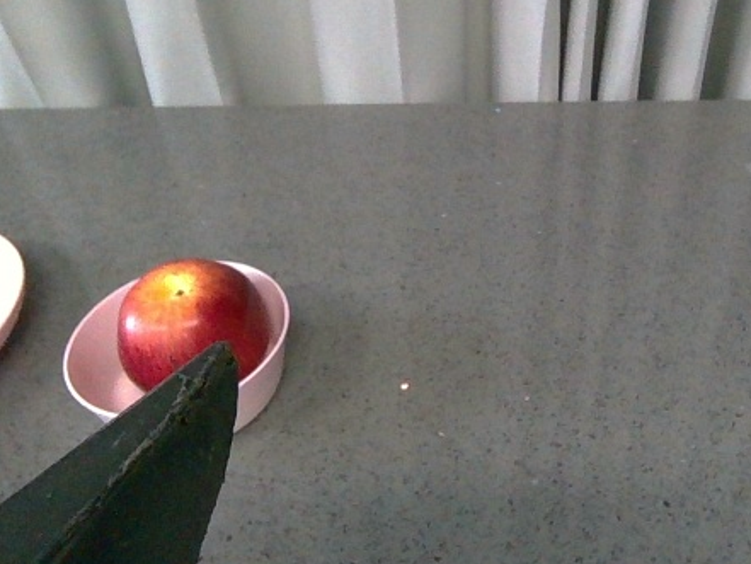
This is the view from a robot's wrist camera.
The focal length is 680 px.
Q: In gripper coordinates, how is the bowl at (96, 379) offset from the fingertips?
A: Left: 20.9 cm, down: 19.6 cm and forward: 19.7 cm.
Q: How far does the apple sit to either side of the jaws?
A: Left: 14.8 cm.
Q: Tool tip moves 50 cm along its heading. Still short of the apple afterwards? Return a boolean.
A: False
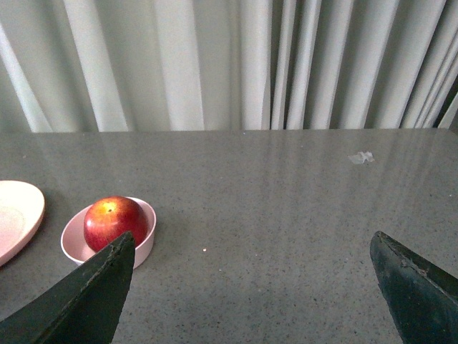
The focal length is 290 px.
Q: In gripper coordinates, how is the bowl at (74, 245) offset from the fingertips?
A: Left: 21.1 cm, down: 19.4 cm and forward: 19.7 cm.
Q: How far does the apple sit to either side of the jaws?
A: Left: 14.7 cm.
Q: Tool tip moves 8 cm along its heading. Still short of the apple afterwards? Return a boolean.
A: True
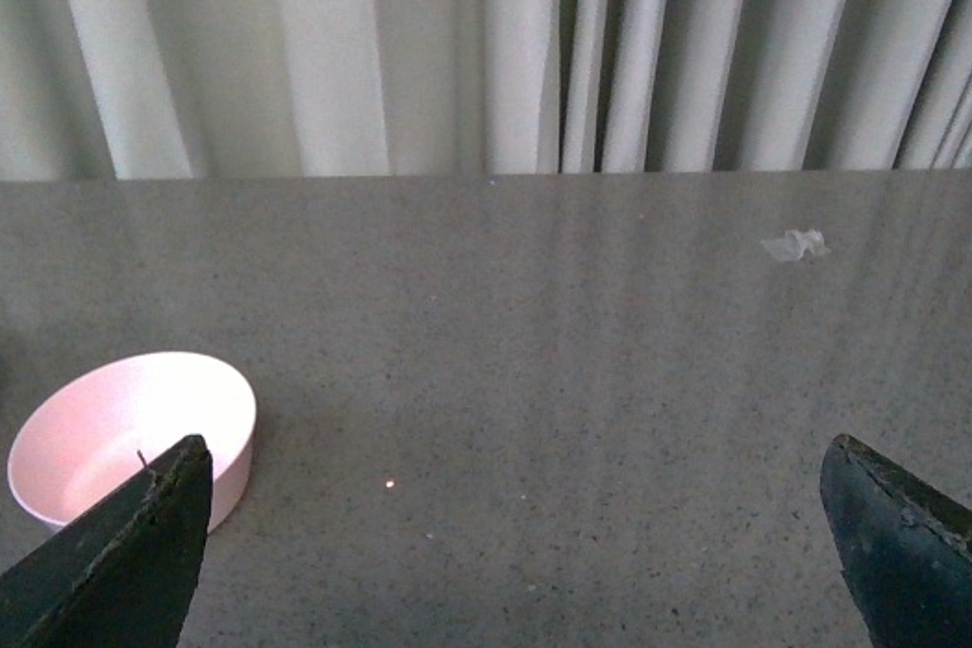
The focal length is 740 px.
Q: How far does the bowl at (124, 411) sit to either side of the jaws?
A: Left: 19.5 cm.
Q: Tool tip moves 40 cm along its heading. Still short of the bowl at (124, 411) afterwards? Return a boolean.
A: False
